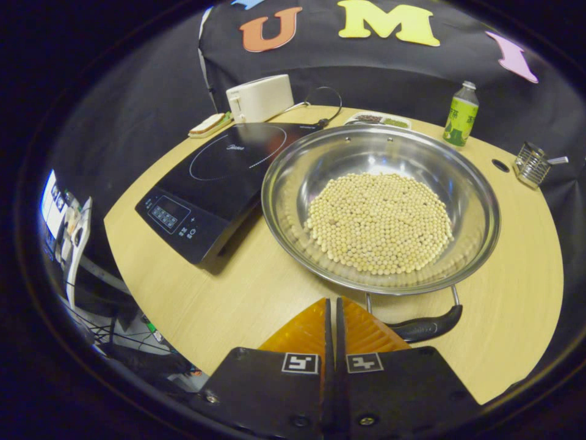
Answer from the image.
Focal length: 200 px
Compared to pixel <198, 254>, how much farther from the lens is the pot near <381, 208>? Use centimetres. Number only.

3.5

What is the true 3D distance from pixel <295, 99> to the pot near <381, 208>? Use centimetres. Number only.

72.4

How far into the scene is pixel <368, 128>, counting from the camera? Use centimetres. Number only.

27.8

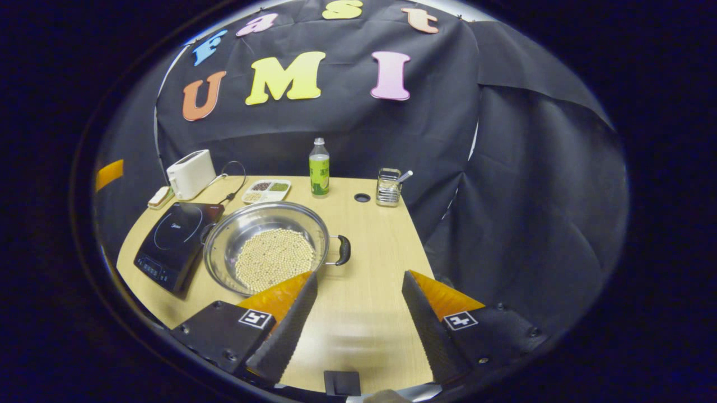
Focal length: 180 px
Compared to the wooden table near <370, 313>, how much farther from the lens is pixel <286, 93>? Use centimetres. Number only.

32.5

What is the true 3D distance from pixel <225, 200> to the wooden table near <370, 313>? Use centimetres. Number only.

59.9

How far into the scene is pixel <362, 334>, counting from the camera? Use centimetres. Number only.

24.8

